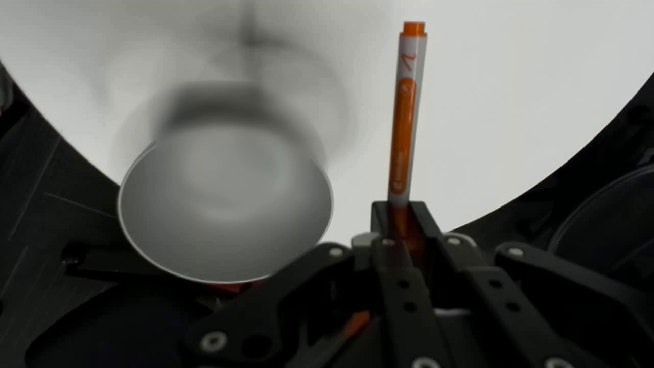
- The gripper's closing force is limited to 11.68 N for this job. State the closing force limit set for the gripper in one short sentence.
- The closing force limit is 11.68 N.
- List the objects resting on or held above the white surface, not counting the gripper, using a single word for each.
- Bowl, marker
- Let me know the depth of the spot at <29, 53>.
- Approximately 10.7 inches.
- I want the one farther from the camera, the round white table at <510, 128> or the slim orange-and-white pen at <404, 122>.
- I'd go with the round white table.
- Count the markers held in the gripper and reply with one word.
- One
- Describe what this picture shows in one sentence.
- A black gripper holds an orange-and-white marker upright over a round white table, with a grey bowl to its left.
